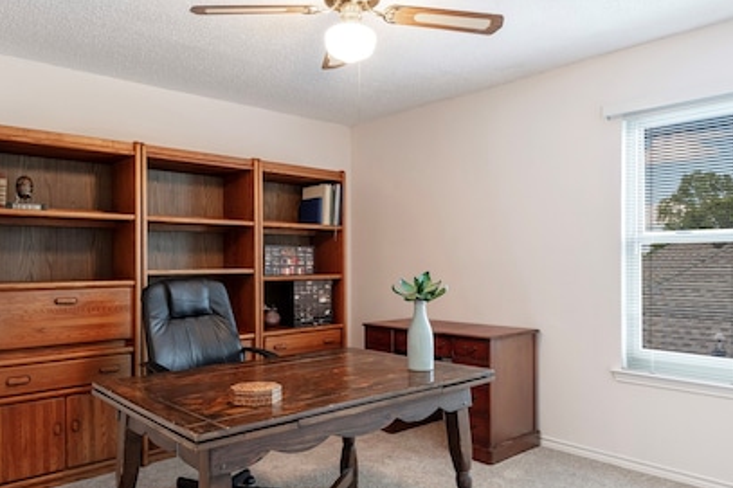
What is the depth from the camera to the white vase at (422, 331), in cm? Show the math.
Edge pixels: (418, 299), (421, 372)
Actual size across the line of sight ~ 29.7 cm
Size in pixels = sqrt((421 - 418)**2 + (372 - 299)**2) = 73 px
Focal length ~ 570 px
Distance = focal length * actual size / size in pixels = 570 * 29.7 / 73 = 231.9 cm
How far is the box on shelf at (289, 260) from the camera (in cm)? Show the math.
Edge pixels: (263, 260), (314, 260)
Actual size across the line of sight ~ 38.1 cm
Size in pixels = 314 - 263 = 51 px
Distance = focal length * actual size / size in pixels = 570 * 38.1 / 51 = 425.8 cm
